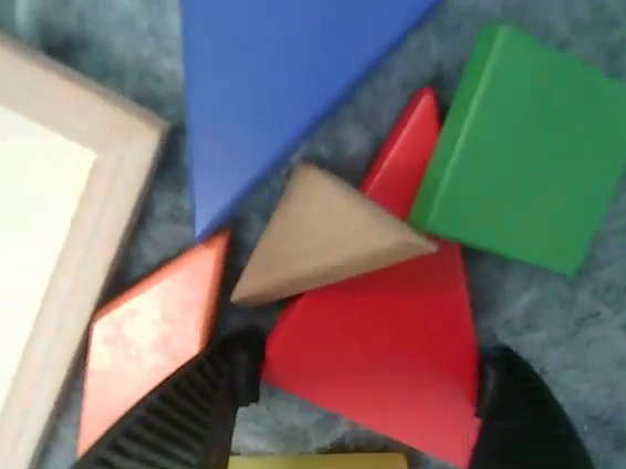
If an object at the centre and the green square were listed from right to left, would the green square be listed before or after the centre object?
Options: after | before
before
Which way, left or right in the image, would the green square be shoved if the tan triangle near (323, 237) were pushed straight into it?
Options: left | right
right
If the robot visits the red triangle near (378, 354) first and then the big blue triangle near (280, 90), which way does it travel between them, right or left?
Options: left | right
left
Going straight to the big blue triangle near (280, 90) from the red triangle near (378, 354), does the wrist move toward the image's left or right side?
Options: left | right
left
